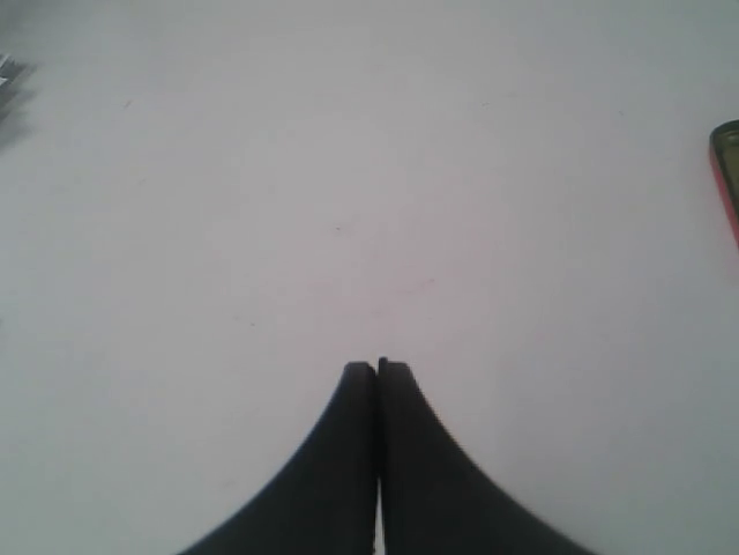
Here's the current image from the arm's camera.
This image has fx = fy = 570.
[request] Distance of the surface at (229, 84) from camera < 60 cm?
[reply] Yes.
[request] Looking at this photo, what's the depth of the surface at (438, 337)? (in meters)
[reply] 0.267 m.
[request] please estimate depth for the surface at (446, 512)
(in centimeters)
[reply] 6.7 cm.
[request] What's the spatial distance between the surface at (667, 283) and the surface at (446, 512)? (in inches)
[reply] 9.8 in.
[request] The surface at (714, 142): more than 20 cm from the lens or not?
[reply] Yes.
